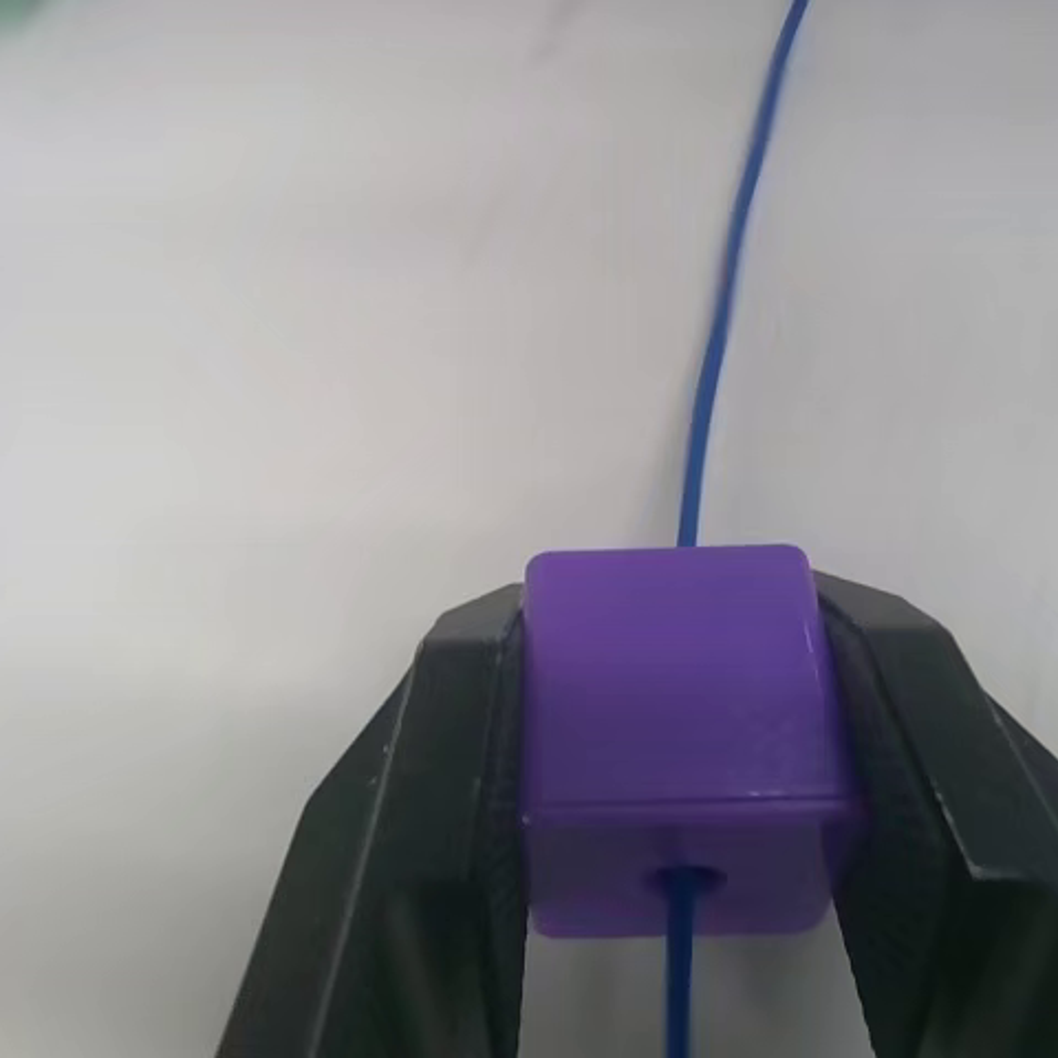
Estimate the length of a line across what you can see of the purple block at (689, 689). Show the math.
Physical size ≈ 2.9 cm
Edge pixels: (688, 550), (692, 865)
Size in pixels = √((692 - 688)² + (865 - 550)²) = 315 px
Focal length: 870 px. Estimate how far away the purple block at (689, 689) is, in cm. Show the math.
Depth = focal length × physical size / size in pixels = 870 × 2.9 / 315 = 8.0 cm
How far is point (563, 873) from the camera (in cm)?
7.9
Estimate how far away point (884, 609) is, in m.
0.081
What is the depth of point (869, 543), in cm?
11.1
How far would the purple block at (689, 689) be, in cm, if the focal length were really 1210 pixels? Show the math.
Depth = focal length × physical size / size in pixels = 1210 × 2.9 / 315 = 11.1 cm
